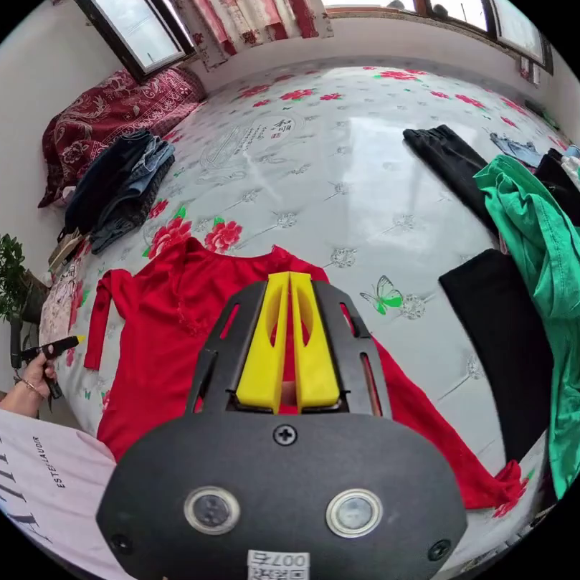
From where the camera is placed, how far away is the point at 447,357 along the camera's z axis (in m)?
0.186

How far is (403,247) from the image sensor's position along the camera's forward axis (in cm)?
24.9

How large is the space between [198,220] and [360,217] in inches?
12.74

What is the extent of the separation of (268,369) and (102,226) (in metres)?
0.760

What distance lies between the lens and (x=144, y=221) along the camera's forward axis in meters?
0.462

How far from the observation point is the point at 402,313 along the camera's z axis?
8.65 inches

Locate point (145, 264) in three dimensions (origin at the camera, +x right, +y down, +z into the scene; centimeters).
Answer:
(-33.1, -5.5, 38.5)

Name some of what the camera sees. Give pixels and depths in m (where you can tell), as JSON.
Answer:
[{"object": "green garment", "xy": [563, 287]}, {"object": "bed", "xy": [334, 165], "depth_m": 0.344}, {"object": "red long sleeve", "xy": [169, 330], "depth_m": 0.280}]

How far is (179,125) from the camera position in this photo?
0.836m

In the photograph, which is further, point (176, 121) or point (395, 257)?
point (176, 121)

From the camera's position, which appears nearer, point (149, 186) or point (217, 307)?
point (217, 307)

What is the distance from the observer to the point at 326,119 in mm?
431

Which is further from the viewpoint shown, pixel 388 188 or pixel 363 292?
pixel 388 188

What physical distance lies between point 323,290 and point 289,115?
2.252ft

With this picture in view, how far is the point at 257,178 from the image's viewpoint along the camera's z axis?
38.8 centimetres

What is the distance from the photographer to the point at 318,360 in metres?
0.072

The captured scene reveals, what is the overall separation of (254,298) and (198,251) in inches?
11.57

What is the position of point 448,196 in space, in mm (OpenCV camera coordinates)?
(273, -154, 257)
